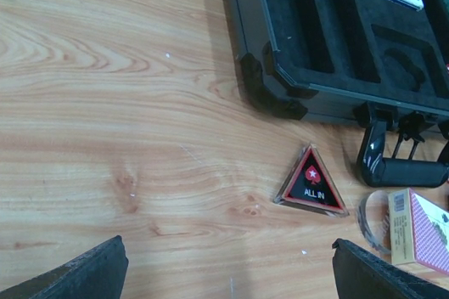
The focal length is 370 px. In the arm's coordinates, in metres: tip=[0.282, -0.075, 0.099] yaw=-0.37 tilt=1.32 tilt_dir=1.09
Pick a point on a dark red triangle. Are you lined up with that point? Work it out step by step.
Dark red triangle: at (309, 193)
Going straight down, the gripper lands at: (165, 283)
Offset right in the picture ≈ 0.109 m
Offset up in the picture ≈ 0.081 m
Picture right, in the arm's axes = (cos(yaw), sin(yaw)) = (cos(-0.37), sin(-0.37)) = (0.932, -0.362)
Picture up, in the arm's axes = (-sin(yaw), cos(yaw)) = (0.362, 0.932)
Move = offset right · picture right + offset up · picture up = 0.109 · (0.932, -0.362) + 0.081 · (0.362, 0.932) = (0.131, 0.036) m
Goal = tip + move = (0.282, -0.075) + (0.131, 0.036) = (0.413, -0.039) m
Length of the move = √(0.131² + 0.036²) = 0.136 m
Lined up (within 0.02 m)? 0.136 ≥ 0.02, so no
